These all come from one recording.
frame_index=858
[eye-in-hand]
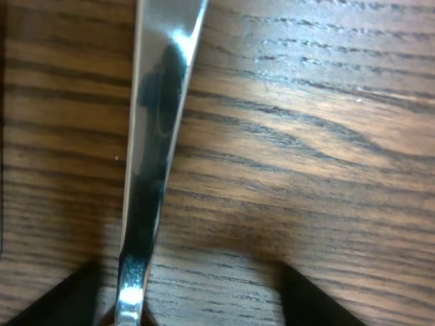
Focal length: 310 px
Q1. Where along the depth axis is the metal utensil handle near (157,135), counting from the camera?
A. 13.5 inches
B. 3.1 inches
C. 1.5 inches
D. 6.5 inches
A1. B.

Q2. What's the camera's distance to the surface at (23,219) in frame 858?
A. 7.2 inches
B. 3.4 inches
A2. B.

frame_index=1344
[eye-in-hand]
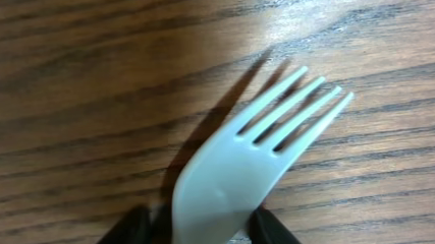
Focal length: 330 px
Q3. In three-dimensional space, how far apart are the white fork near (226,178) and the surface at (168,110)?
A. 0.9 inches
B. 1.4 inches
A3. A.

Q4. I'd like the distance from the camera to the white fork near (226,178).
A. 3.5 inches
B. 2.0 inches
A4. A.

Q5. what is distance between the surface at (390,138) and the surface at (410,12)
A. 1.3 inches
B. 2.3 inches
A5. A.

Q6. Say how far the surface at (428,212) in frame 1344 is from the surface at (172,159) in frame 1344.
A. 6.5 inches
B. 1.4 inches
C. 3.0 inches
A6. C.

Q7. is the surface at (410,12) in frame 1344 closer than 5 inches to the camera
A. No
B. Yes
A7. B.

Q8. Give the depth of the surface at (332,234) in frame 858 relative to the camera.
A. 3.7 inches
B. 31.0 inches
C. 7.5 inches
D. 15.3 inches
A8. A.

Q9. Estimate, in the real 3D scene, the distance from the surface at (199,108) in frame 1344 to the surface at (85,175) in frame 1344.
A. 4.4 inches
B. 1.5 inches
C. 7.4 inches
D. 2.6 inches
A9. B.

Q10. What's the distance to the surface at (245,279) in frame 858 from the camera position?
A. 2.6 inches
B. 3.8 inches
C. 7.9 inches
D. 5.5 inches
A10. B.

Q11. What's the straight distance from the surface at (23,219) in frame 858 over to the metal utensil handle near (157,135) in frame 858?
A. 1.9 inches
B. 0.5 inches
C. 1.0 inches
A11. A.

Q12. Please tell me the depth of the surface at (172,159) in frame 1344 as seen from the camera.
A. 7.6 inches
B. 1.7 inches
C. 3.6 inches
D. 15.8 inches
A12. C.

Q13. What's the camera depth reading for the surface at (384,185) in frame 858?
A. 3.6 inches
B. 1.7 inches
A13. A.

